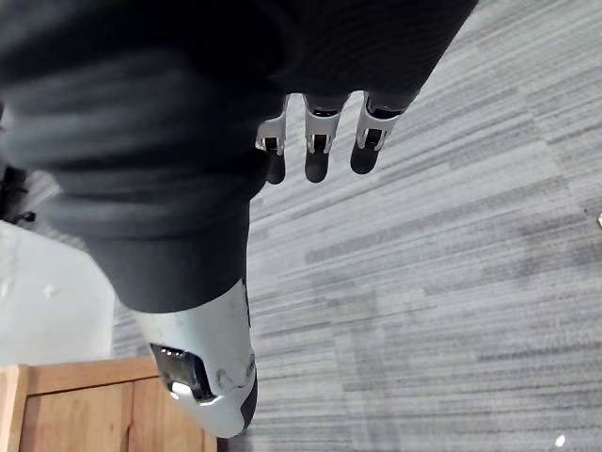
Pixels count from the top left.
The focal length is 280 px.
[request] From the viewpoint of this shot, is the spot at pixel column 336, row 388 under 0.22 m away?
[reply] no
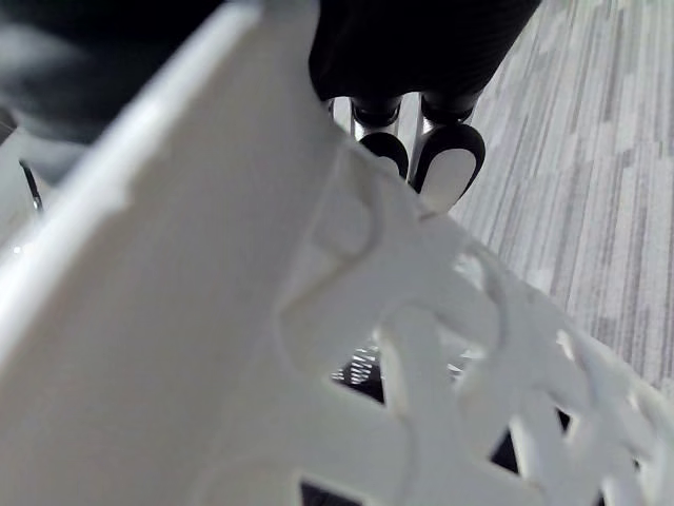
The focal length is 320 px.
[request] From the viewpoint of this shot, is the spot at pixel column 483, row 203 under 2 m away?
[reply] yes
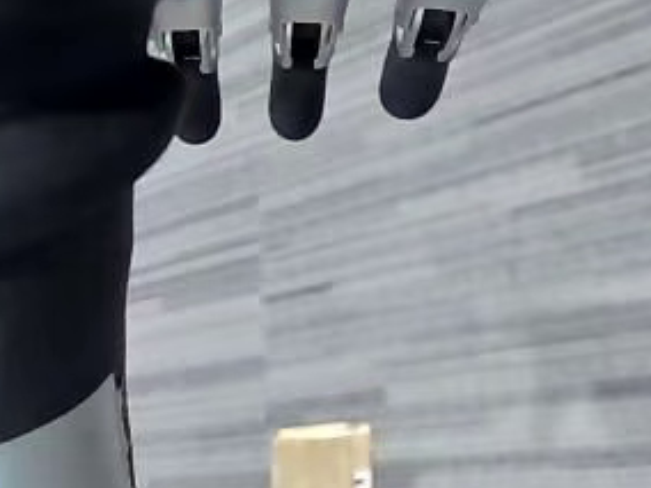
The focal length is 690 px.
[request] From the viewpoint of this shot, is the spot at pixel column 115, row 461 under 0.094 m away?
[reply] yes
